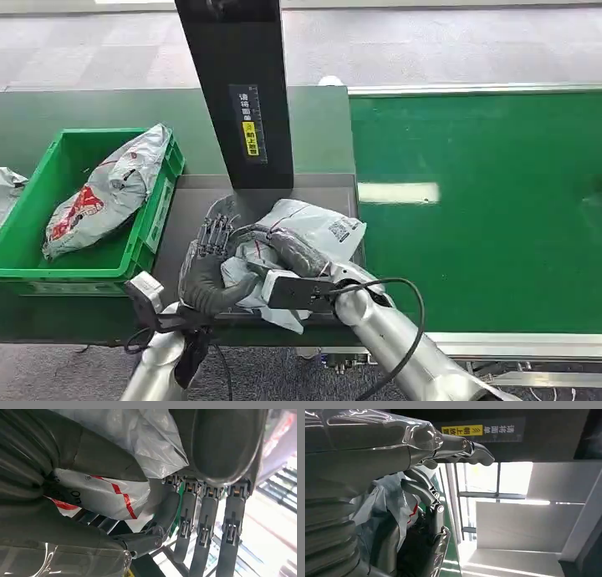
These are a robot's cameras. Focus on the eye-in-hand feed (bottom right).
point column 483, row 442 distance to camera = 34.7 centimetres
